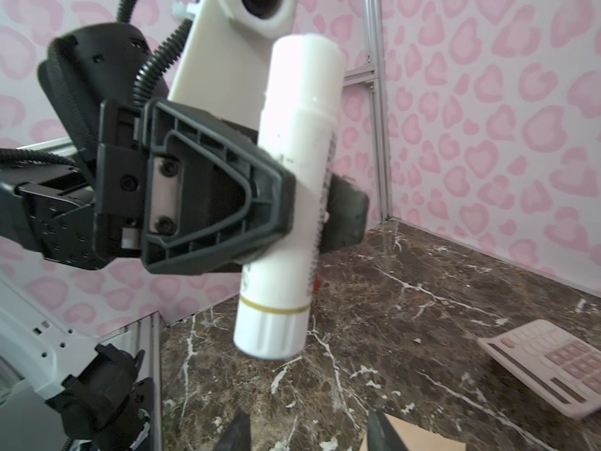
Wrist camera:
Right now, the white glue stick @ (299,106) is 8.9 cm from the gripper tips.
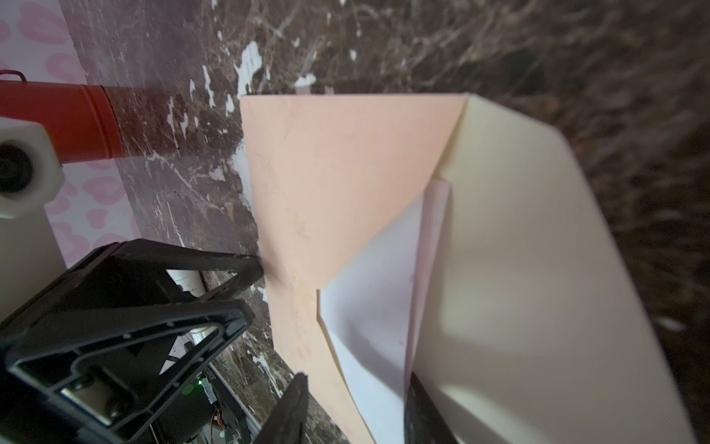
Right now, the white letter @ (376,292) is 2.9 cm from the gripper tips.
